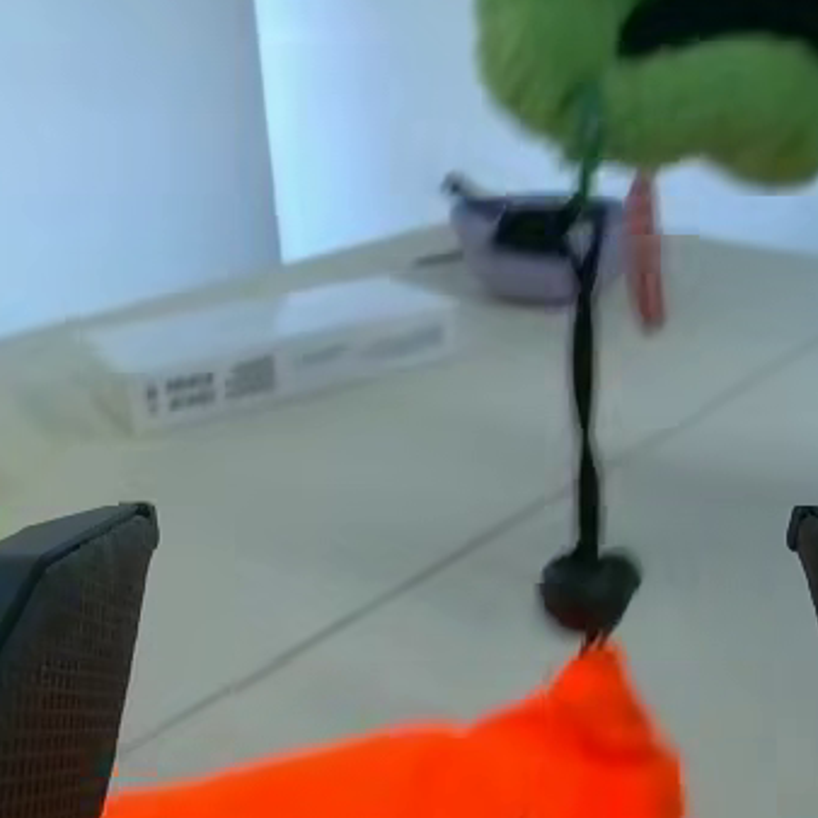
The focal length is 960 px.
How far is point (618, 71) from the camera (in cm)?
15.8
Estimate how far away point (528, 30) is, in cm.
15.8
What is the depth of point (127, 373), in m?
0.444
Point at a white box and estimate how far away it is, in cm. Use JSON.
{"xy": [235, 356], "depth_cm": 47.0}
